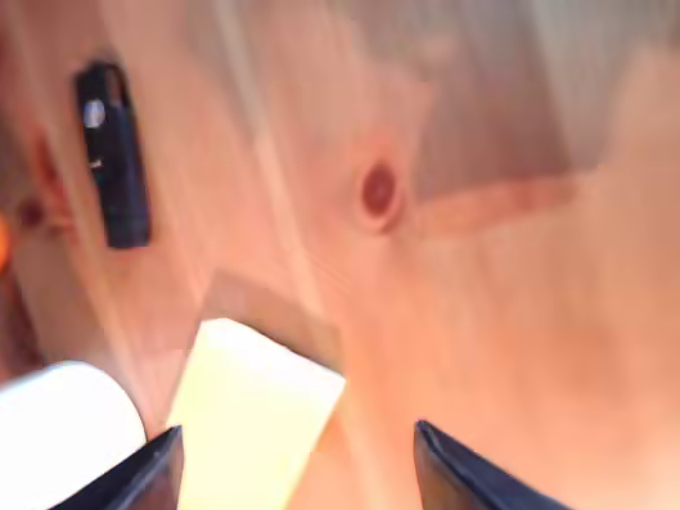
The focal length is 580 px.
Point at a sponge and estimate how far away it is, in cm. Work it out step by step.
Pixel: (250, 438)
Opposite edges: (168, 416), (299, 476)
Size in the image = sqrt((299 - 168)^2 + (476 - 416)^2) = 144 px
Physical size ≈ 5.6 cm
Depth = focal length * physical size / size in the image = 580 * 5.6 / 144 = 22.6 cm
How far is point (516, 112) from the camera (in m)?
0.171
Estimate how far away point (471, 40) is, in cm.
17.2
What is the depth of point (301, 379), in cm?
19.9
